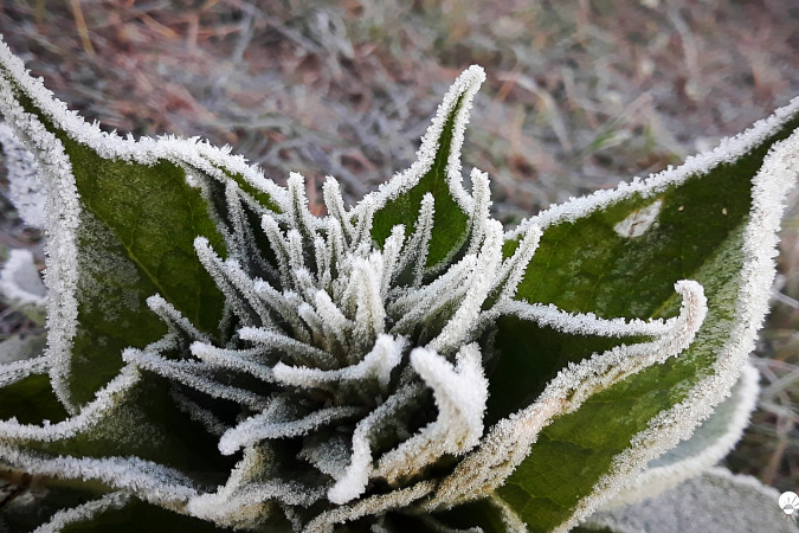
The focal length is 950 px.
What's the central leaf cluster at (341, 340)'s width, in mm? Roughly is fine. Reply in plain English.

Approximately 58 mm.

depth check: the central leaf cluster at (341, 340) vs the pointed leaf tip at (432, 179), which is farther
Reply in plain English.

I think the pointed leaf tip.

